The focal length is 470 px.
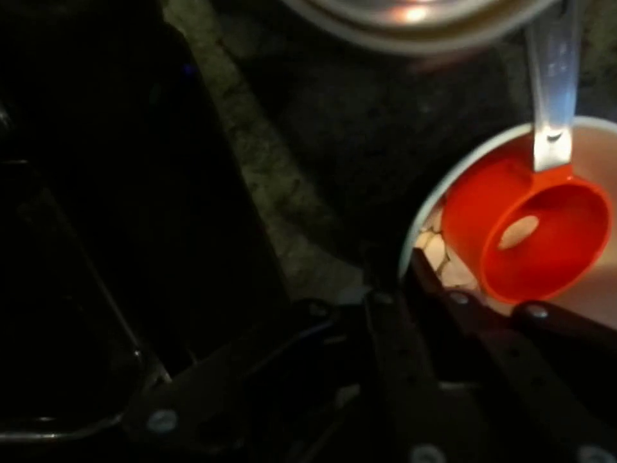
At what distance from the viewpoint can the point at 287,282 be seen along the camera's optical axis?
0.24 m

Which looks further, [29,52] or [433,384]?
[29,52]

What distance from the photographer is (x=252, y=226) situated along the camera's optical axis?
0.23 m

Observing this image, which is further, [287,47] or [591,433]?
[287,47]

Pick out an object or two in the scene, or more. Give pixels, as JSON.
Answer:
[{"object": "orange-red measuring cup", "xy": [490, 226]}]

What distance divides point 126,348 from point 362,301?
0.12m

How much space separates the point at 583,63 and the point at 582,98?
16 mm

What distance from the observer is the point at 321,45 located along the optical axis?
212mm

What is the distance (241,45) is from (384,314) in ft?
0.47

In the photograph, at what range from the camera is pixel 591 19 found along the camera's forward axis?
0.732 feet

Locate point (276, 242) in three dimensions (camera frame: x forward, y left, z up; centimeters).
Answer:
(23.8, 1.7, -0.6)

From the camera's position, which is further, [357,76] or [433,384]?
[357,76]

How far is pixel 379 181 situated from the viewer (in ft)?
0.79

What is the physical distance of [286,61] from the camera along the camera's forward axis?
0.21 meters

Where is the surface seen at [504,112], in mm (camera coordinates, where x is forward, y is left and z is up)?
(237, -98, 60)

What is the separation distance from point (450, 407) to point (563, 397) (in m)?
0.02

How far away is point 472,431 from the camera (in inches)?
3.21

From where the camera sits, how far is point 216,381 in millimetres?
94
